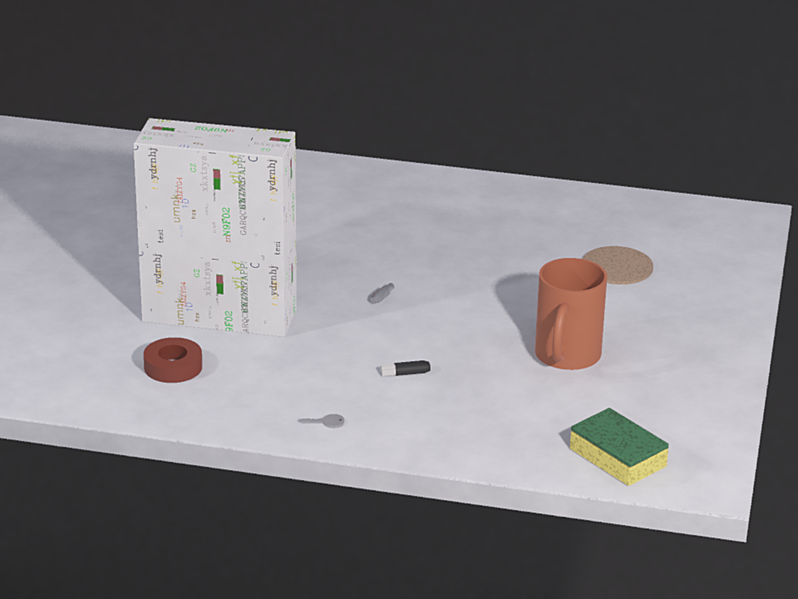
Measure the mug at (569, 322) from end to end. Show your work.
Real size: about 12.4 cm
Edge pixels: (567, 369), (574, 258)
Apparent size = sqrt((574 - 567)^2 + (369 - 258)^2) = 111 px
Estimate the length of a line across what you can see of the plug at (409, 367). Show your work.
Real size: about 5.4 cm
Edge pixels: (380, 370), (429, 366)
Apparent size = sqrt((429 - 380)^2 + (370 - 366)^2) = 49 px
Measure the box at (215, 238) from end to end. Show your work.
Real size: about 23.5 cm
Edge pixels: (214, 125), (216, 329)
Apparent size = sqrt((216 - 214)^2 + (329 - 125)^2) = 204 px
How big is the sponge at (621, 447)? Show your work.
Real size: about 9.7 cm
Edge pixels: (579, 421), (658, 470)
Apparent size = sqrt((658 - 579)^2 + (470 - 421)^2) = 93 px
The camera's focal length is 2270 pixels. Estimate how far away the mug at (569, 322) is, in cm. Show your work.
Distance from the camera = focal length * real size / apparent size = 2270 * 12.4 / 111 = 253.6 cm
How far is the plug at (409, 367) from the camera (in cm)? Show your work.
Distance from the camera = focal length * real size / apparent size = 2270 * 5.4 / 49 = 250.2 cm
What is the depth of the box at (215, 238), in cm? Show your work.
Distance from the camera = focal length * real size / apparent size = 2270 * 23.5 / 204 = 261.5 cm
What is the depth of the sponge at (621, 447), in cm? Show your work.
Distance from the camera = focal length * real size / apparent size = 2270 * 9.7 / 93 = 236.8 cm
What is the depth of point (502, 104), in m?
4.894
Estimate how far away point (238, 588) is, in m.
3.446
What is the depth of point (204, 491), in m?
3.660
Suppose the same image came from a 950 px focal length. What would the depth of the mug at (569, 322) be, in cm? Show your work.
Distance from the camera = focal length * real size / apparent size = 950 * 12.4 / 111 = 106.1 cm
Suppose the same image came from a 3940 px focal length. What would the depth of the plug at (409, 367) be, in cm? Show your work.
Distance from the camera = focal length * real size / apparent size = 3940 * 5.4 / 49 = 434.2 cm
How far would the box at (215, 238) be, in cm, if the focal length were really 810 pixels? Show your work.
Distance from the camera = focal length * real size / apparent size = 810 * 23.5 / 204 = 93.3 cm
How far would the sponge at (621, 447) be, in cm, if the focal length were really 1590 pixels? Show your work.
Distance from the camera = focal length * real size / apparent size = 1590 * 9.7 / 93 = 165.8 cm
